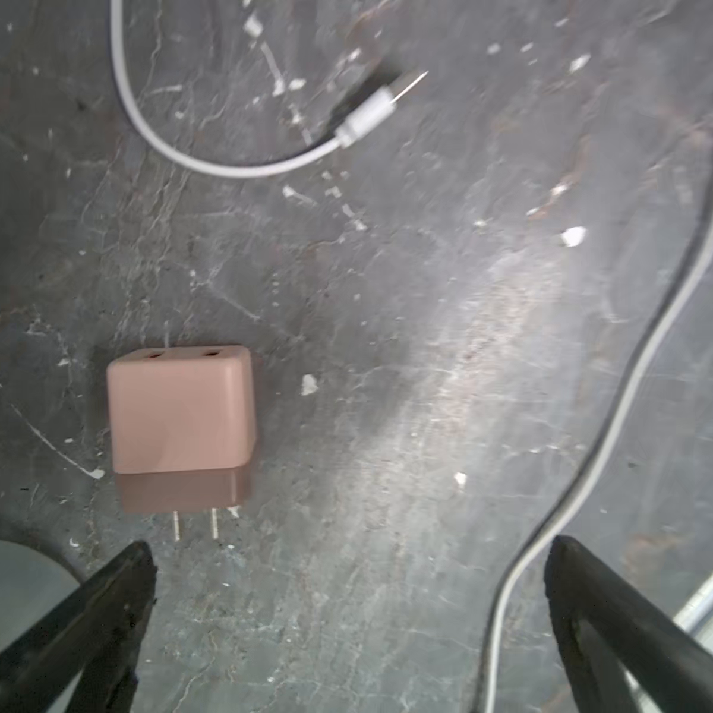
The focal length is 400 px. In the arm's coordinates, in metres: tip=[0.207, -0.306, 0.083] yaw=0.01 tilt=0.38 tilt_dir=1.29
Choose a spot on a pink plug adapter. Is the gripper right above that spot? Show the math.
Pink plug adapter: pixel (180, 425)
Going straight down, the gripper lands at: (333, 462)
Error right in the picture ≈ -0.048 m
Error up in the picture ≈ 0.023 m
Picture right, in the arm's axes = (cos(yaw), sin(yaw)) = (cos(0.01), sin(0.01)) = (1.000, 0.010)
Picture up, in the arm's axes = (-sin(yaw), cos(yaw)) = (-0.010, 1.000)
Move = error right * picture right + error up * picture up = -0.048 * (1.000, 0.010) + 0.023 * (-0.010, 1.000) = (-0.048, 0.023) m
Target = tip + move = (0.207, -0.306) + (-0.048, 0.023) = (0.159, -0.283) m
Distance to move = sqrt((-0.048)^2 + 0.023^2) = 0.053 m
Lined up (within 0.02 m)? 0.053 >= 0.02, so no
